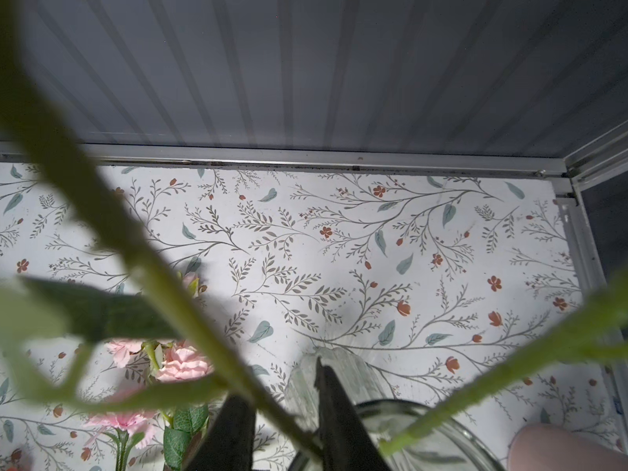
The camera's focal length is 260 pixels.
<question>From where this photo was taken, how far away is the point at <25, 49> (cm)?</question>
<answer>23.0</answer>
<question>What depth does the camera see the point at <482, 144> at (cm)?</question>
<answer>37.3</answer>
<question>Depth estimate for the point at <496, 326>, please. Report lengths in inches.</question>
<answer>13.2</answer>
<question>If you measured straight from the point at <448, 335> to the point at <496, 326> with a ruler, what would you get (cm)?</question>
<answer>5.8</answer>
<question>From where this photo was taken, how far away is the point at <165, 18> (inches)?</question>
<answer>8.4</answer>
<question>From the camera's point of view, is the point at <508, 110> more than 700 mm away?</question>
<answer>no</answer>
